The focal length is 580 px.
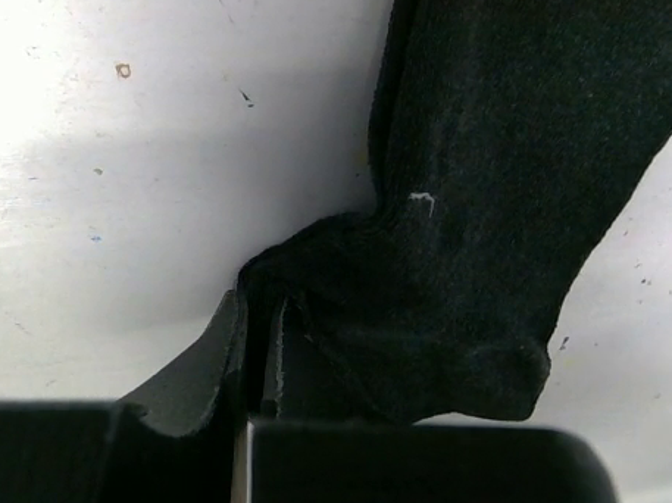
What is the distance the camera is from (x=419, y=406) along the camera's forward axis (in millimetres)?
189

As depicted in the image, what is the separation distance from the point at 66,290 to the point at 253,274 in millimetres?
46

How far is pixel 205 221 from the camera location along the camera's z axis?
0.135 metres

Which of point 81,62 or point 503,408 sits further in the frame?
point 503,408

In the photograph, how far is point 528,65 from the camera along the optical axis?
0.135 m

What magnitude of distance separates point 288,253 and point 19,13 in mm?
78

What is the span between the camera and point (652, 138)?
0.520 ft

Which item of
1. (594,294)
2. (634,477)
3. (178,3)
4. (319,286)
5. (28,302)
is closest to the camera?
(178,3)

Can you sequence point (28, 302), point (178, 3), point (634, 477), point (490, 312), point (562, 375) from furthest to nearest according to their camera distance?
1. point (634, 477)
2. point (562, 375)
3. point (490, 312)
4. point (28, 302)
5. point (178, 3)

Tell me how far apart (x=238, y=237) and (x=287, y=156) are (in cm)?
2.4

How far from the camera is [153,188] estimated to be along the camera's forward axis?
0.415ft

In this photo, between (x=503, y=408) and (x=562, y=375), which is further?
(x=562, y=375)

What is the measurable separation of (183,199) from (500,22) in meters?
0.080

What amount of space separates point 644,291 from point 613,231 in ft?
0.124

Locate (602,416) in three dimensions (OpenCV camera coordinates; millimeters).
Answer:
(111, 69, 250)

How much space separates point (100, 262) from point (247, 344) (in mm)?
50

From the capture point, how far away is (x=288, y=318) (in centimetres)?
12.1

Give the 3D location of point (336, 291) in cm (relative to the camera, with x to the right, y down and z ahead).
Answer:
(0.0, 1.1, 15.6)

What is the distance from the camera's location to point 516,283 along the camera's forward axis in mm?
174

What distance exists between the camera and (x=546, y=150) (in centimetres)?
15.0

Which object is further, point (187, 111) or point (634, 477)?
point (634, 477)

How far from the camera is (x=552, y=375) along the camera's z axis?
0.721 feet

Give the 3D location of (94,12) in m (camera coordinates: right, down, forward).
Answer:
(-0.045, -0.044, 0.102)
